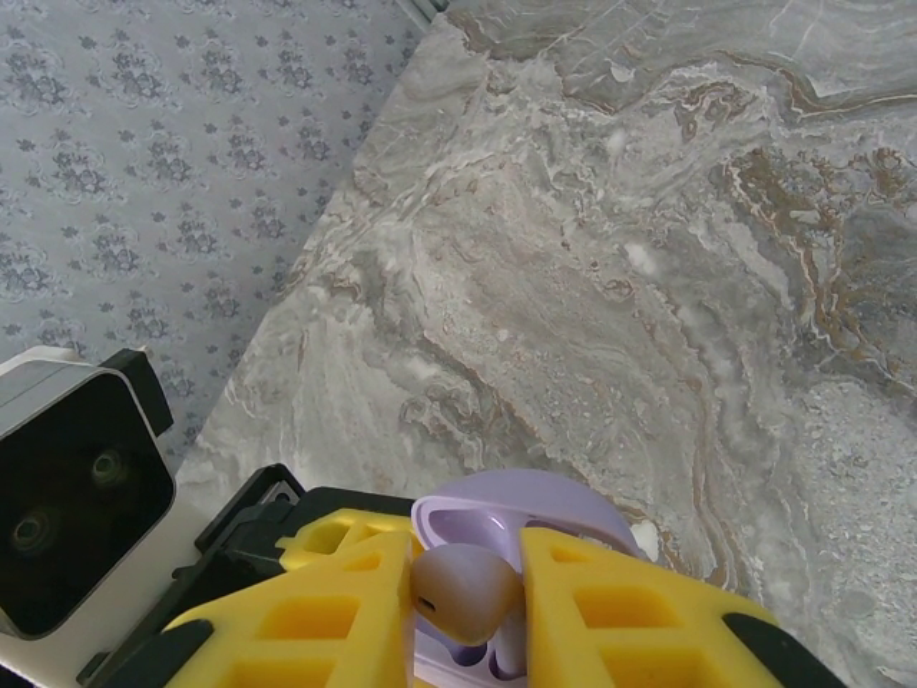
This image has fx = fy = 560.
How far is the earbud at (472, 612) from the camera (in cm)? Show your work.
True size ~ 1.4 cm
Opposite edges: (452, 638), (510, 565)
Size in the image = sqrt((510 - 452)**2 + (638 - 565)**2) = 93 px
Distance from the camera = focal length * true size / size in the image = 560 * 1.4 / 93 = 8.4 cm
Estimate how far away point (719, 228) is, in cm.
34.7
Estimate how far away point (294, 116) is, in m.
0.687
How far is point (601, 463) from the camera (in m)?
0.339
